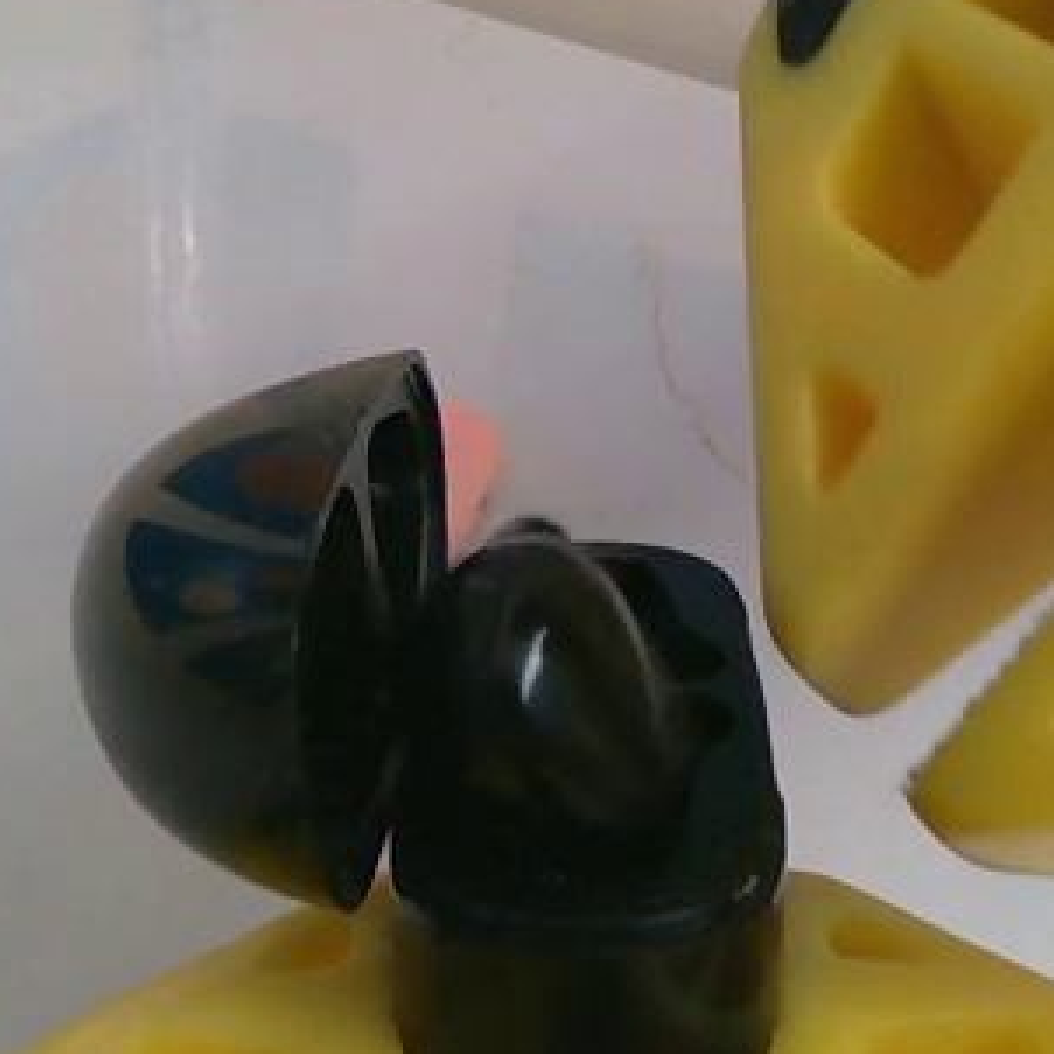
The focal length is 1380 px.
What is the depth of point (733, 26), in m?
0.683
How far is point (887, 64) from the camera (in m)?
0.076
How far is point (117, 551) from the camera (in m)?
0.070
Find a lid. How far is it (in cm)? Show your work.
Location: (264, 558)
Endpoints: (78, 567), (397, 635)
Size in pixels = √((397 - 78)² + (635 - 567)²) = 326 px
Actual size ≈ 1.7 cm
Distance from the camera = focal length · actual size / size in pixels = 1380 · 1.7 / 326 = 7.2 cm
